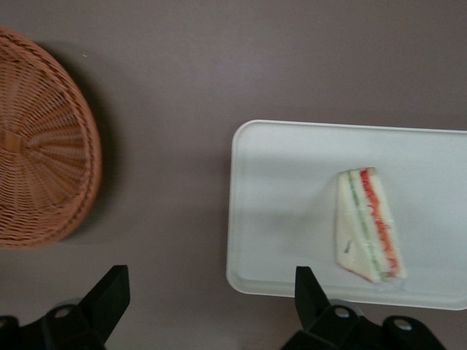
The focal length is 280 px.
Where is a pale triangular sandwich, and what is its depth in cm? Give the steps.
Location: (367, 242)
Opposite edges: (348, 170), (375, 283)
Apparent size = sqrt((375 - 348)**2 + (283 - 170)**2) = 116 px
Actual size ~ 14.8 cm
Distance from the camera = focal length * actual size / apparent size = 280 * 14.8 / 116 = 35.7 cm
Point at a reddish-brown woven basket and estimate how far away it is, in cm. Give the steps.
Location: (49, 138)
Opposite edges: (50, 55), (50, 243)
Apparent size = 243 - 55 = 188 px
Actual size ~ 24.2 cm
Distance from the camera = focal length * actual size / apparent size = 280 * 24.2 / 188 = 36.0 cm
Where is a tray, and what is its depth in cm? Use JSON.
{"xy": [287, 163], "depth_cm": 39.5}
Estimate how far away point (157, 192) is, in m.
0.419
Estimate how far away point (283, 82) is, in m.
0.369
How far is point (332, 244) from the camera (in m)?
0.419
